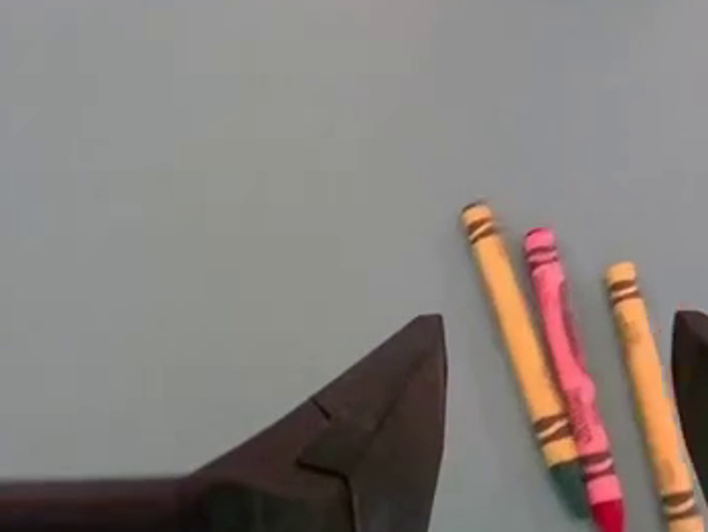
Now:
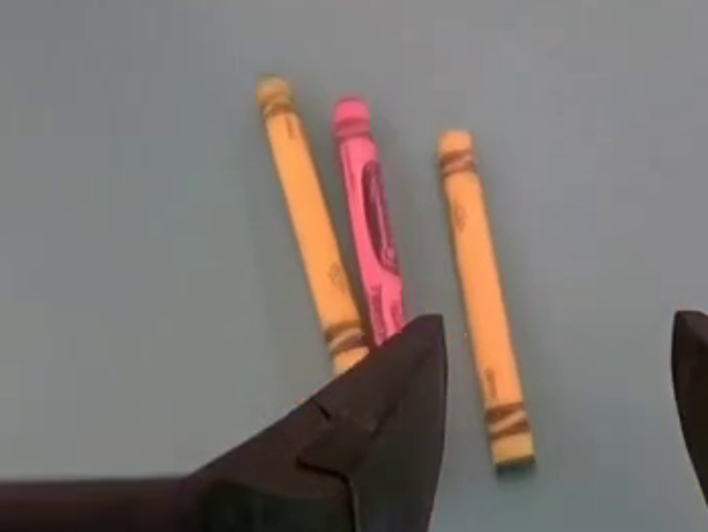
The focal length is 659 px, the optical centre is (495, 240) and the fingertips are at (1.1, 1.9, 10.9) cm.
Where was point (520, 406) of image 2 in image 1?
[691, 493]
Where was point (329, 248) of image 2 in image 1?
[535, 354]
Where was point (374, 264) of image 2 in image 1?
[574, 369]
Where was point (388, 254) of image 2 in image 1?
[582, 361]
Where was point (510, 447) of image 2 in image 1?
[684, 527]
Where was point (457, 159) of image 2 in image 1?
[626, 287]
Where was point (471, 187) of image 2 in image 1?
[639, 311]
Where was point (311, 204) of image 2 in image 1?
[517, 314]
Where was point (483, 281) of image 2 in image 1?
[655, 388]
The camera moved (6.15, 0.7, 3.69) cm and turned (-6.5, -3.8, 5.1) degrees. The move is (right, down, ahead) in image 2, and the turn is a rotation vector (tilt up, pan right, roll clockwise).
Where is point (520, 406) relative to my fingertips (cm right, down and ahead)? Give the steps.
Match in image 1: (691, 493)
Lens distortion: small
With the camera's turn undone = (691, 493) rotated by (6.5, 3.8, -5.1) degrees = (750, 395)
Disparity in x = 750 - 520 = 230 px
Pixels from centre = 750 - 495 = 255 px
Depth = (focal length · move right - pixels from centre · move ahead) / disparity = (659 · 6.15 - 255 · 3.69) / 230 = (4052.85 - 940.95) / 230 = 3111.9 / 230 = 13.5 cm
Right of the camera = (x - centre x) · depth / focal length = (520 - 495) · 13.5 / 659 = 0.5 cm
Down from the camera = (y - centre y) · depth / focal length = (406 - 240) · 13.5 / 659 = 3.4 cm
Offset = (right, down, depth) - fingertips = (0.5, 3.4, 13.5) - (1.1, 1.9, 10.9) = (-0.6, 1.5, 2.6) cm
Between the fingers? no
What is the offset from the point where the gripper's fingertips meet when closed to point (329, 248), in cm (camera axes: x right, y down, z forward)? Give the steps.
Match in image 1: (535, 354)
Lens distortion: small
With the camera's turn undone = (535, 354) rotated by (6.5, 3.8, -5.1) degrees = (585, 273)
Disparity in x = 585 - 329 = 256 px
Pixels from centre = 585 - 495 = 90 px
Depth = (focal length · move right - pixels from centre · move ahead) / disparity = (659 · 6.15 - 90 · 3.69) / 256 = (4052.85 - 332.1) / 256 = 3720.75 / 256 = 14.5 cm
Right of the camera = (x - centre x) · depth / focal length = (329 - 495) · 14.5 / 659 = -3.7 cm
Down from the camera = (y - centre y) · depth / focal length = (248 - 240) · 14.5 / 659 = 0.2 cm
Offset = (right, down, depth) - fingertips = (-3.7, 0.2, 14.5) - (1.1, 1.9, 10.9) = (-4.8, -1.7, 3.6) cm
Between the fingers? no
